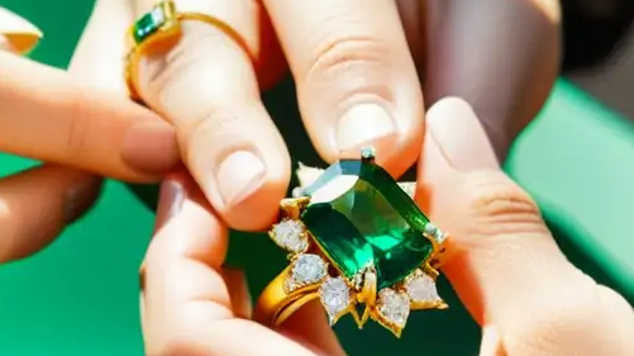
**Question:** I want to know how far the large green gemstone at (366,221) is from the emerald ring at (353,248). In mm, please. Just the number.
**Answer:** 5

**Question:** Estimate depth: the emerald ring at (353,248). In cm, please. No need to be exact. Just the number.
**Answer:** 33

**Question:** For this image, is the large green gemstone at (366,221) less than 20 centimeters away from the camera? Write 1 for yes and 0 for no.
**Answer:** 0

